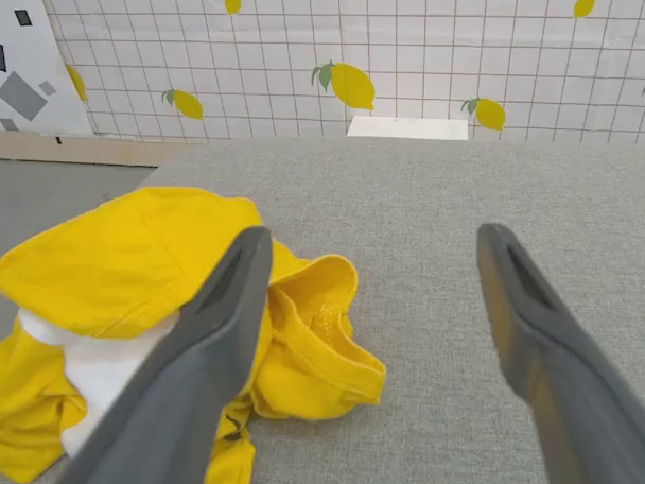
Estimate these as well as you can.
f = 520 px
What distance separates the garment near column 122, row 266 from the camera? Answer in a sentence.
The scene depth at the garment near column 122, row 266 is 22.6 cm.

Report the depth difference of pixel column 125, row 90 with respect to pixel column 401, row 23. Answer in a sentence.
The camera's distance to pixel column 125, row 90 is greater than its distance to pixel column 401, row 23 by 19.2 cm.

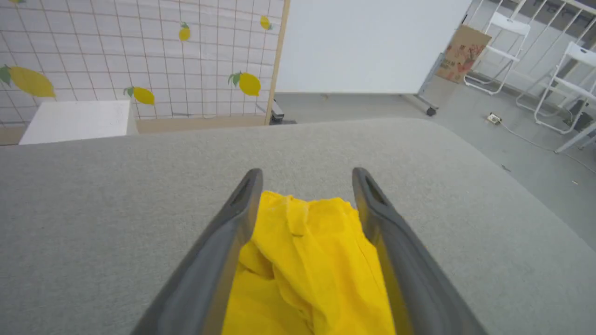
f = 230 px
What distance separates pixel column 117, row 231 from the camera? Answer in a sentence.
The scene depth at pixel column 117, row 231 is 19.9 cm.

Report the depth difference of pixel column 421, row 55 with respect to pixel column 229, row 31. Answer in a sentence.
The camera's distance to pixel column 421, row 55 is greater than its distance to pixel column 229, row 31 by 67.8 cm.

